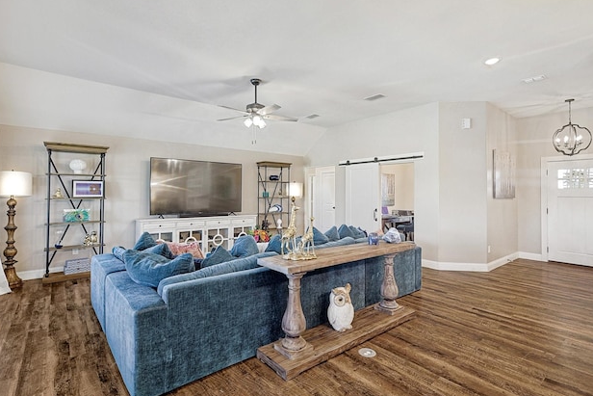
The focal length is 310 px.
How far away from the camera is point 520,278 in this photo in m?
4.83

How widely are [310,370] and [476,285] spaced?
3.29 m

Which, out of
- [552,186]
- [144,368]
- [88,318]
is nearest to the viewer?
[144,368]

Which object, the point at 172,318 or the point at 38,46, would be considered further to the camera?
the point at 38,46

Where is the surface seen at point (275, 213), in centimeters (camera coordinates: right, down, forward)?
(-52, 39, 773)

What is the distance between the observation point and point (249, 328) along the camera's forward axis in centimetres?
243

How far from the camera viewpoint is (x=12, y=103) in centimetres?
435

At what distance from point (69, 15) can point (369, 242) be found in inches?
140

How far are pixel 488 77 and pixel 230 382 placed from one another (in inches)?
188

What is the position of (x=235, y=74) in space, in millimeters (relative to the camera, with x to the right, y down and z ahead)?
(-821, -1654, 4128)

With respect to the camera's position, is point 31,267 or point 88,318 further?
point 31,267

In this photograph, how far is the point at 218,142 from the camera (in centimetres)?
673

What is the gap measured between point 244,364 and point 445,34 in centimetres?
358

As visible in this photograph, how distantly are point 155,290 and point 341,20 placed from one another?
9.28 ft

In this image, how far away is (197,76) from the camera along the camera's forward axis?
164 inches

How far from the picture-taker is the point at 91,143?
5331 mm

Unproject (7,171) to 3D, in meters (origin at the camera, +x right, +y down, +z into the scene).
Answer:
(-4.32, -0.40, 4.57)

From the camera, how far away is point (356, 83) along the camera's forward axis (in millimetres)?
4489

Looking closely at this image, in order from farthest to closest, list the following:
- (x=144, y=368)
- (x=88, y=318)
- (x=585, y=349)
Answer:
(x=88, y=318) > (x=585, y=349) > (x=144, y=368)

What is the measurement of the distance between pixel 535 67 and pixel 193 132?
563 centimetres

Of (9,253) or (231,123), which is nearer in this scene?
(9,253)

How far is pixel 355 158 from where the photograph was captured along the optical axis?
6.78 m

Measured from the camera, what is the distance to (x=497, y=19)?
287 cm
